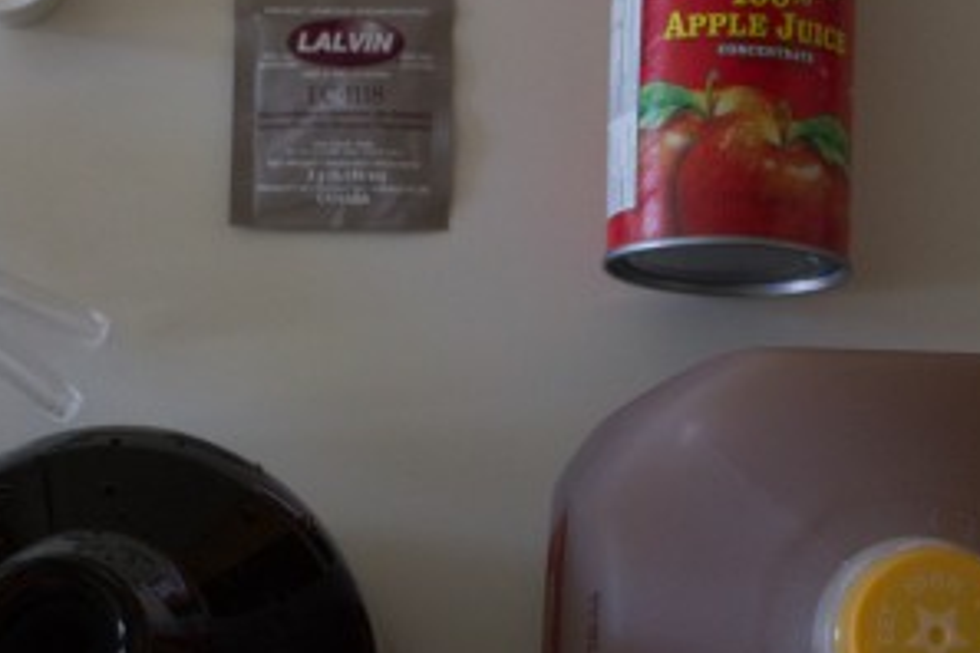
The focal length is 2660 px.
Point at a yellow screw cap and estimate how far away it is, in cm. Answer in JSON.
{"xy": [928, 638], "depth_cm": 56.3}
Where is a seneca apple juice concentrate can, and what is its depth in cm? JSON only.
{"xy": [730, 54], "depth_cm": 67.2}
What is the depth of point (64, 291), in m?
0.719
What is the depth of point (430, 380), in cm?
71.3
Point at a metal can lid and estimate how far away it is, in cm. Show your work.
Pixel: (730, 265)
Endpoints: (608, 262), (846, 272)
Apparent span = sqrt((846 - 608)**2 + (272 - 262)**2) = 238 px
Real span ~ 6.3 cm
Distance = focal length * real span / apparent span = 2660 * 6.3 / 238 = 70.4 cm
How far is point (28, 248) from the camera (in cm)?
72.2
